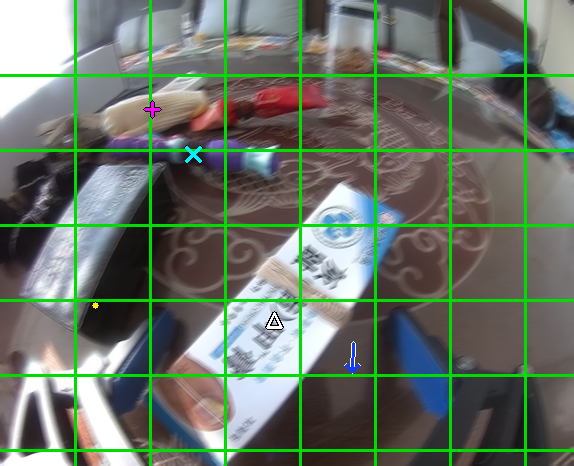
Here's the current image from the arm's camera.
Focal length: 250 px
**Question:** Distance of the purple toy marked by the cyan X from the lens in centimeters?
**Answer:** 15.3

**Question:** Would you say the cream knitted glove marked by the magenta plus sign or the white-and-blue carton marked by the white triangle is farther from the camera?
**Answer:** cream knitted glove

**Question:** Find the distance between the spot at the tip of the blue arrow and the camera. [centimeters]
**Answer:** 9.7

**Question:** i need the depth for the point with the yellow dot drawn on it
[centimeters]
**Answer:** 8.1

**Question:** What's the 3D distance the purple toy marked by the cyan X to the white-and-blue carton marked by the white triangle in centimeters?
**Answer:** 12.2

